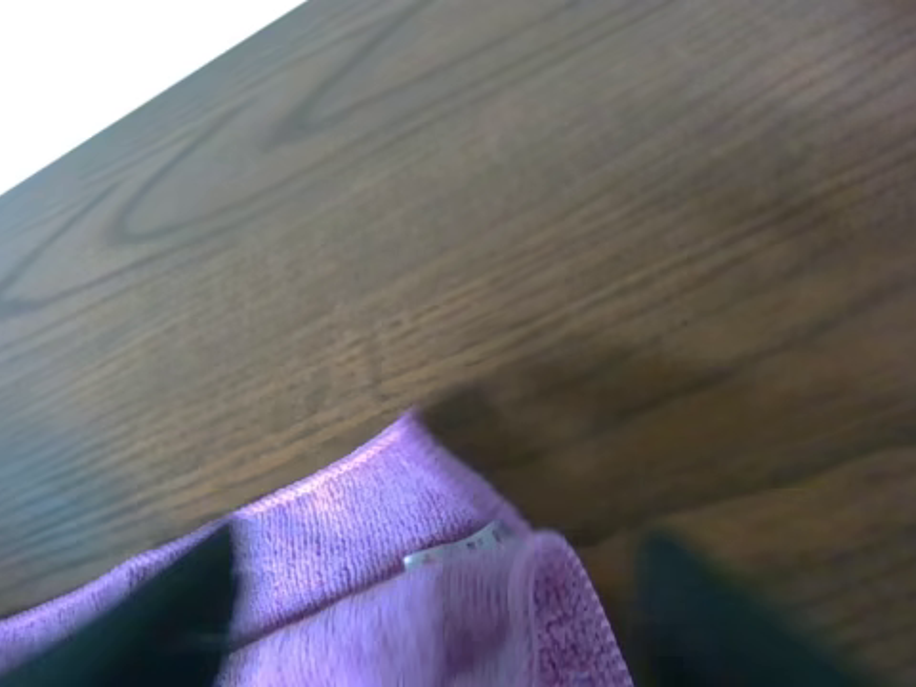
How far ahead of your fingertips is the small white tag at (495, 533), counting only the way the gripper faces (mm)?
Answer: about 53 millimeters
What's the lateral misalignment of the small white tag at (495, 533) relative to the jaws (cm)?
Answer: right: 1.5 centimeters
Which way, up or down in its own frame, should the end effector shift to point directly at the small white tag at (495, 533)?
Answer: down
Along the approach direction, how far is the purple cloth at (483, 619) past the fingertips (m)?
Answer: about 0.033 meters
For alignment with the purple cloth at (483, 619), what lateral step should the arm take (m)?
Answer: right: 0.011 meters
